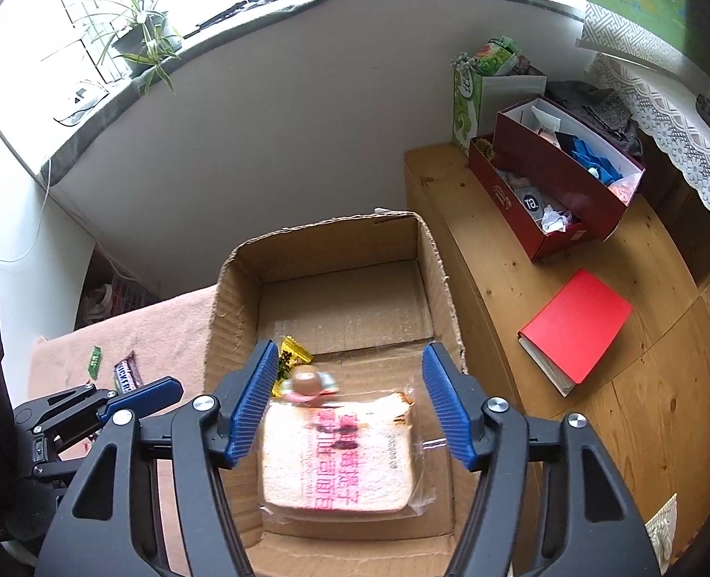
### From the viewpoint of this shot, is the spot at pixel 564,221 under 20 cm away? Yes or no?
No.

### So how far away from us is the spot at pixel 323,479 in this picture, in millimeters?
Around 158 mm.

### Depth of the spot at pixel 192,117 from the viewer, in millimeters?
Around 468 mm.

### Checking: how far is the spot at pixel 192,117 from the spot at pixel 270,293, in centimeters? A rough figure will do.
Around 49 cm.

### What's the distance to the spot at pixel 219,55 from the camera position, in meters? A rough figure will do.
Around 0.37 m.

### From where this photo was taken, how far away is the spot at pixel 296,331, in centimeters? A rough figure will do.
Around 25 cm.

